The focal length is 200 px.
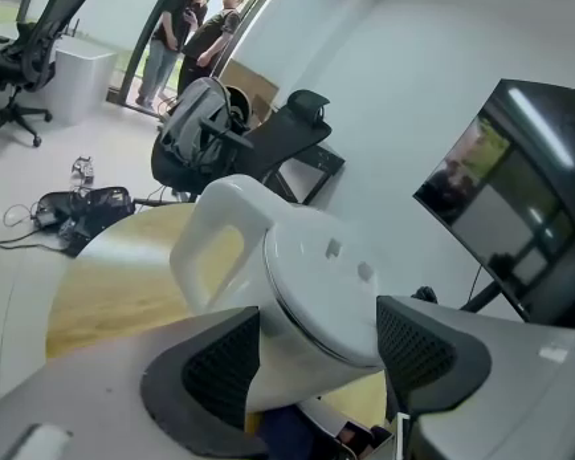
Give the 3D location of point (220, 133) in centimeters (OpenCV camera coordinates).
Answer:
(-23.8, -32.6, 62.8)

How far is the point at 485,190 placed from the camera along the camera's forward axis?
1.544 feet

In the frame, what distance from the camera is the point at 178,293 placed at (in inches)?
11.28

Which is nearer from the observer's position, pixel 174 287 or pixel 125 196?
pixel 174 287

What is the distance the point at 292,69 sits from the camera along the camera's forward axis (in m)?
1.693

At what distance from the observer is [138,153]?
142.2cm

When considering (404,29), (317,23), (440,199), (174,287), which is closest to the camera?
(174,287)

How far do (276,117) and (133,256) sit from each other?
111.1cm

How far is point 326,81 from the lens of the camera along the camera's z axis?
5.029 ft

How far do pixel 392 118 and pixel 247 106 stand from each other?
0.912 m

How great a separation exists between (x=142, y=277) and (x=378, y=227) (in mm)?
1130

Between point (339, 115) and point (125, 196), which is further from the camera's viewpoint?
point (339, 115)

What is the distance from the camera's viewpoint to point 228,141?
2.217ft

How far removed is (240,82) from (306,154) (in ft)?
4.285

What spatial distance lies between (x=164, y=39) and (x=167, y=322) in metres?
2.553

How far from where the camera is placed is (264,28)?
139.7 centimetres

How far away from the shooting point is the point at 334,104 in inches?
56.78

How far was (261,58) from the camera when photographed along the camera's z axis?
5.284 feet

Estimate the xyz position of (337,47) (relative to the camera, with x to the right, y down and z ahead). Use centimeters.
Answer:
(44.5, -178.0, 142.7)

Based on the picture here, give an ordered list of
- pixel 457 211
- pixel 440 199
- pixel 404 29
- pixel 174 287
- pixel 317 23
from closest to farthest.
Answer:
pixel 174 287 < pixel 457 211 < pixel 440 199 < pixel 404 29 < pixel 317 23

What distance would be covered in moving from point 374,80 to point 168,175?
1.503 metres

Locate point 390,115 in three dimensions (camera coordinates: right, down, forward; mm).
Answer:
(665, -738, 1064)

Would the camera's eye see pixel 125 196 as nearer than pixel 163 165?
No
